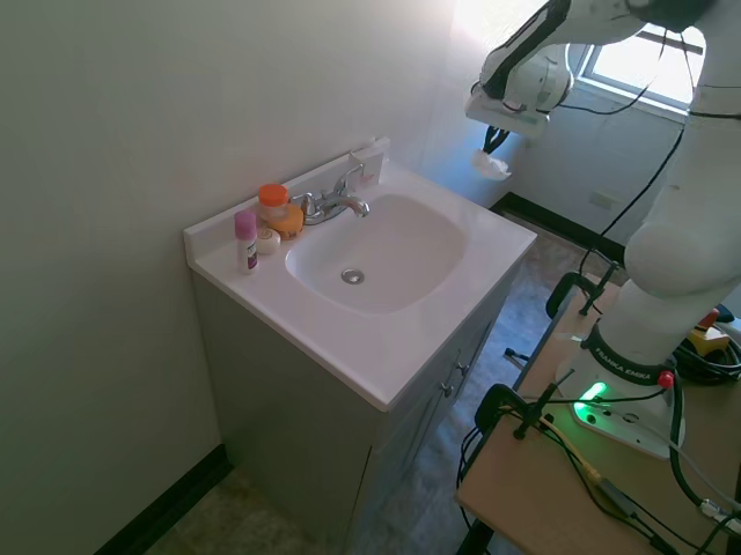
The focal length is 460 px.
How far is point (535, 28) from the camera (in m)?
0.772
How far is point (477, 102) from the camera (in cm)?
107.1
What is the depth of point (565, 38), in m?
0.748
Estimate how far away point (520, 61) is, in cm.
82.9
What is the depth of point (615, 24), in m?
0.687
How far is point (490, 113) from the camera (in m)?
1.089
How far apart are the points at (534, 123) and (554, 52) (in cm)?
20.6
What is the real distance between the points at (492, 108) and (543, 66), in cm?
20.0
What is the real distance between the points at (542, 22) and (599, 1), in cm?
9.6
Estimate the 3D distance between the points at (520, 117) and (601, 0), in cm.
40.9
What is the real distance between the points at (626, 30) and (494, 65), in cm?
23.9
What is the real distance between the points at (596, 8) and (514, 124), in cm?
41.3
